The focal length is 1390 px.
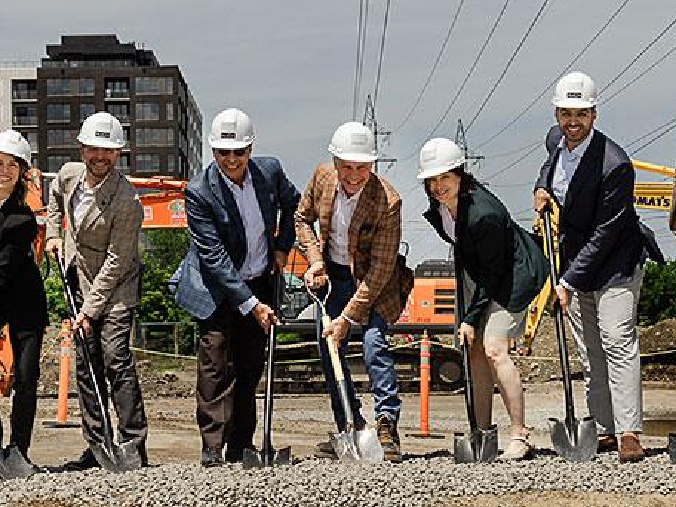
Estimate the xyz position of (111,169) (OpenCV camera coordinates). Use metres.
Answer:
(-1.26, -0.47, 7.83)

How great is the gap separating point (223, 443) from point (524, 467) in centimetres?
170

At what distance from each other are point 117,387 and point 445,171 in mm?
2169

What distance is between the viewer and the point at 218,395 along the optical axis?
772 cm

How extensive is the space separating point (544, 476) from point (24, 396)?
113 inches

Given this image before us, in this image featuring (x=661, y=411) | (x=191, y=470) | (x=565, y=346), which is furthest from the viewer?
(x=661, y=411)

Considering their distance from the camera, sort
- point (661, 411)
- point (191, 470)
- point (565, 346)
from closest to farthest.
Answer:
point (191, 470) < point (565, 346) < point (661, 411)

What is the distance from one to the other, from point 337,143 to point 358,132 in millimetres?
129

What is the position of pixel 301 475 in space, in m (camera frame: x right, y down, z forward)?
(-0.18, 1.08, 6.76)

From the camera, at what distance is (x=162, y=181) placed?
28.9 metres

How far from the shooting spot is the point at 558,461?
7.41 metres

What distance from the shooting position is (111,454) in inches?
300

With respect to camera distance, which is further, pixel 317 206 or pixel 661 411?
pixel 661 411

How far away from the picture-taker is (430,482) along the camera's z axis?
260 inches

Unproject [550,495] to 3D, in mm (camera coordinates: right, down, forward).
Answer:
(995, 1133, 6474)

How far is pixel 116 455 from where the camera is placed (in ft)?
25.0

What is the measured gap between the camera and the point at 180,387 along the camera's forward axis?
1036 inches

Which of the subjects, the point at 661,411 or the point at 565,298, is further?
the point at 661,411

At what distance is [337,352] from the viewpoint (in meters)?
7.68

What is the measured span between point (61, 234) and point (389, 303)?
1898 mm

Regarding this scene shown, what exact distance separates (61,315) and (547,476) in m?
26.5

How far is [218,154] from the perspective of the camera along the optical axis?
766 cm
